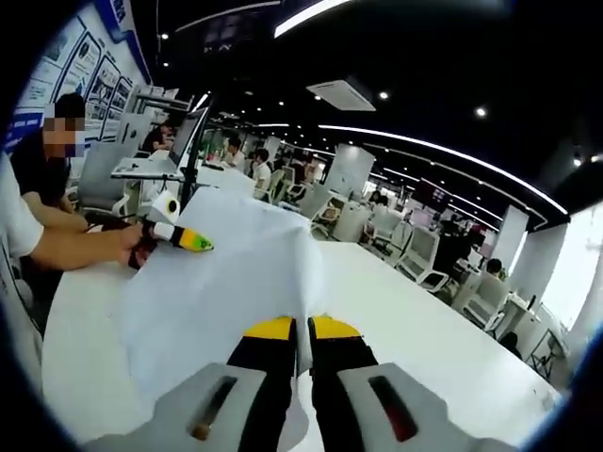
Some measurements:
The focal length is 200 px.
the white table @ (415, 310) range from camera ... 56 centimetres
the point at (435, 146) distance from lens ... 303 centimetres
distant one of the point at (376, 323), the point at (161, 134) ... The point at (161, 134)
distance from camera to the point at (400, 286) ... 72 centimetres
distance from camera to the point at (367, 230) ... 358 centimetres
